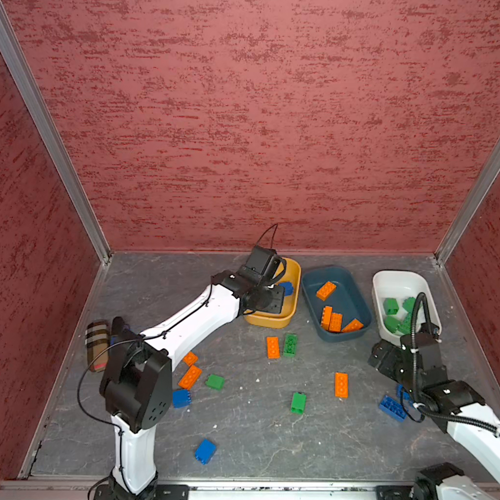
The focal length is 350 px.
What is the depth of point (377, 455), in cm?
82.6
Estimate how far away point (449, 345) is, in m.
1.017
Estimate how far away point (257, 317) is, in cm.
99.8
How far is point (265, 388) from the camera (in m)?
0.928
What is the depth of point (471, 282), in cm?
111.8
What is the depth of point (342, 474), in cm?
80.0
